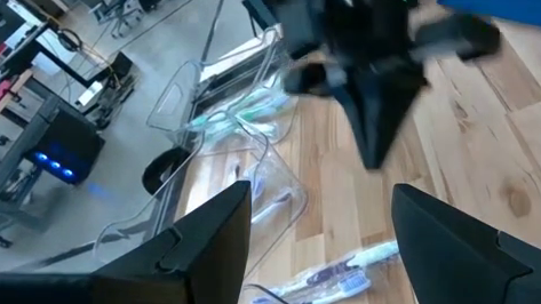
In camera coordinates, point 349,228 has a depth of 0.412 meters.
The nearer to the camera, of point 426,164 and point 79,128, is point 426,164.
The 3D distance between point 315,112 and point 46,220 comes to 3.437 meters.
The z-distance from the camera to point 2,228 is 3.279 meters.
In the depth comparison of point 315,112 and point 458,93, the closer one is point 458,93.
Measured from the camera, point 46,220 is 3.299 meters away.
